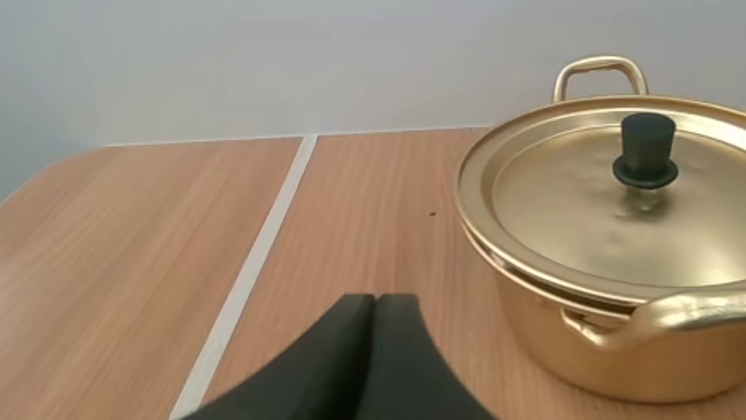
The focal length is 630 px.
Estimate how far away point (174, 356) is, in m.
0.31
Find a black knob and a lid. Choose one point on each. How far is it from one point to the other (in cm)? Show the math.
Black knob: at (647, 166), depth: about 26.7 cm
Lid: at (685, 197), depth: about 26.2 cm
Gap across the image: about 2.0 cm
Depth gap = 26.7 - 26.2 = 0.5 cm
Straight-line distance = sqrt(gap across the image^2 + depth gap^2) = sqrt(2.0^2 + 0.5^2) = 2.1 cm
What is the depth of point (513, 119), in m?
0.34
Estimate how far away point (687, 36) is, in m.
0.45
